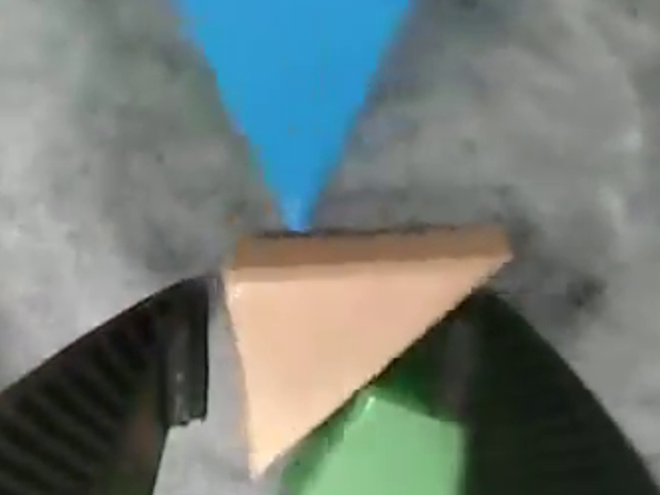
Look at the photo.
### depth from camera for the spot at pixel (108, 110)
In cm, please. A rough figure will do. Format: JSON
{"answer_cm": 10}

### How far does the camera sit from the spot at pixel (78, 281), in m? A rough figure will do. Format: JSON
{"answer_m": 0.12}

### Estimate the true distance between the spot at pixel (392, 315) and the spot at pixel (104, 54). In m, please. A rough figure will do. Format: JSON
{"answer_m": 0.05}

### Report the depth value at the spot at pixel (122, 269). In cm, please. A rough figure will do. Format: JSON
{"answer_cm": 12}

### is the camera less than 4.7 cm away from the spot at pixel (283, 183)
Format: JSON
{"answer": false}

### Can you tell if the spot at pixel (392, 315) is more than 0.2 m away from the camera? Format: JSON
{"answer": false}

